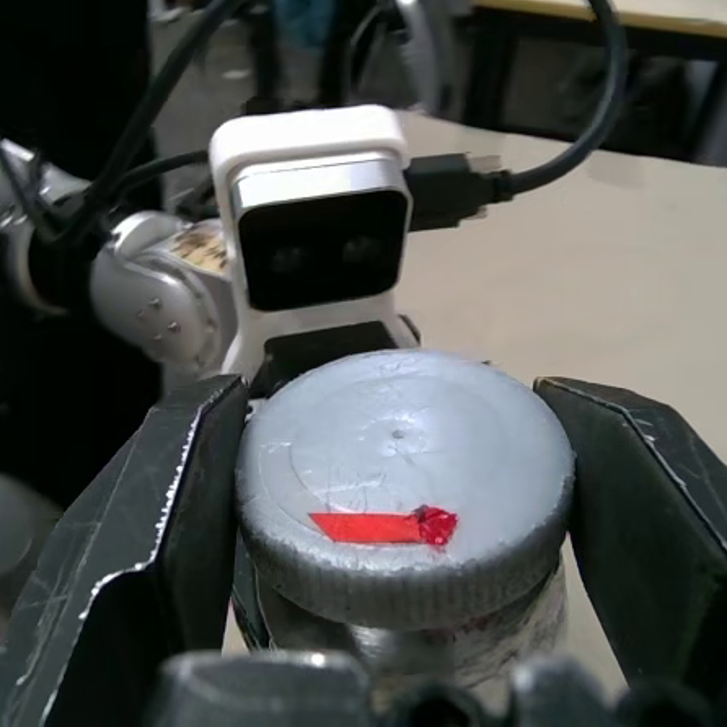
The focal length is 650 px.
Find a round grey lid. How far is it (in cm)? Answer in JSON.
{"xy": [400, 432], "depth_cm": 8.8}
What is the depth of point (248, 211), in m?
0.141
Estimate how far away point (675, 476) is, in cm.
6.6
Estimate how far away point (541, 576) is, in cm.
8.0
